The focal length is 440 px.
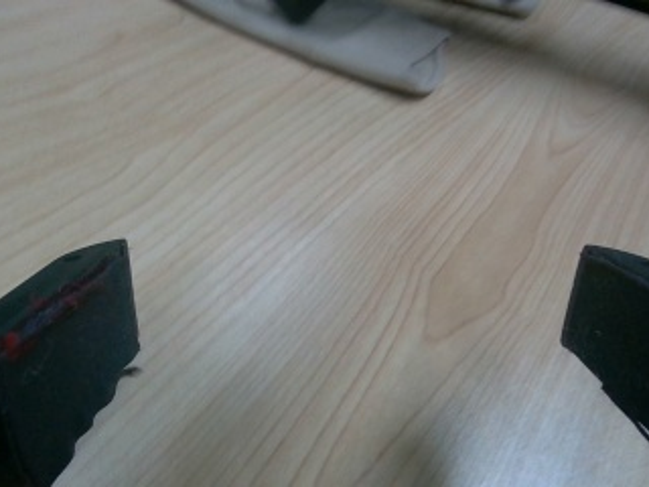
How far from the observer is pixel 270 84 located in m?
0.223

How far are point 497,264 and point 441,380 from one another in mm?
54

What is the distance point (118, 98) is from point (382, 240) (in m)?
0.140

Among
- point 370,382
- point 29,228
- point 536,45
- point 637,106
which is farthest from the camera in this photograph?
point 536,45

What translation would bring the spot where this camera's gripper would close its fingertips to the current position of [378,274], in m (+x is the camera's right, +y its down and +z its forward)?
(0.013, 0.003, 0.037)

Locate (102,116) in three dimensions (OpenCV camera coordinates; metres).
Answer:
(-0.098, -0.056, 0.190)

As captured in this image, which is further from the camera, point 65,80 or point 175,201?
point 65,80

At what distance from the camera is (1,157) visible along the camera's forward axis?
0.546 ft

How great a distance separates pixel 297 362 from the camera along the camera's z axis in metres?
0.127

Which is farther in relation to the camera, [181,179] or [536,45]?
[536,45]

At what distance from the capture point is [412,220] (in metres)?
0.171

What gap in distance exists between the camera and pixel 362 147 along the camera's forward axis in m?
0.197

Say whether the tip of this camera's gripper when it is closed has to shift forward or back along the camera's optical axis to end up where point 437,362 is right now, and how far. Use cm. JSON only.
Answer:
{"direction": "forward", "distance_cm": 1.8}

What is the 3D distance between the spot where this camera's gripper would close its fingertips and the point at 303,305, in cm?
3.1

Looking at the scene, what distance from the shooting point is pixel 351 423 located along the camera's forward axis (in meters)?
0.117

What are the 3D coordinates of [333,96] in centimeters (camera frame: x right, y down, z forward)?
(0.4, -7.4, 22.2)

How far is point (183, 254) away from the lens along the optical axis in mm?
147

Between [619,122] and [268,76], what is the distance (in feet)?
0.615

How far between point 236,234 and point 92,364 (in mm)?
87

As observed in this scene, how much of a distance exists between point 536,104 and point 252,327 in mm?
200

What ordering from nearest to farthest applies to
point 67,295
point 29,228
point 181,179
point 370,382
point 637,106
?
point 67,295, point 370,382, point 29,228, point 181,179, point 637,106

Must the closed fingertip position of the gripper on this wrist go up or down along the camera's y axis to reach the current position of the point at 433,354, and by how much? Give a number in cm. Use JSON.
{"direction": "down", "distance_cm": 2.6}

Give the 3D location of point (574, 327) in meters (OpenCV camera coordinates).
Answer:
(0.050, 0.017, 0.090)

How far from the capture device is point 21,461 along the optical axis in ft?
0.185

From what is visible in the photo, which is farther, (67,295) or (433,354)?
(433,354)

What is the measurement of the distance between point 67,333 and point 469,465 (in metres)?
0.100

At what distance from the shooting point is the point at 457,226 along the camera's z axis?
17.2 cm
